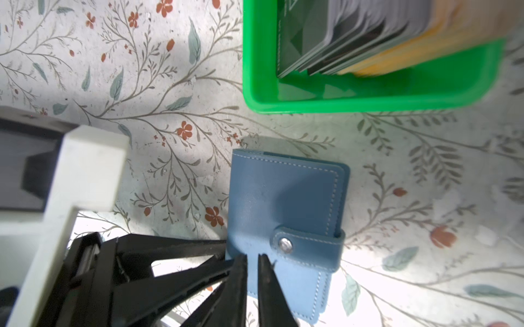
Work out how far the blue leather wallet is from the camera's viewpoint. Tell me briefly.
Somewhere near 11.7 centimetres.
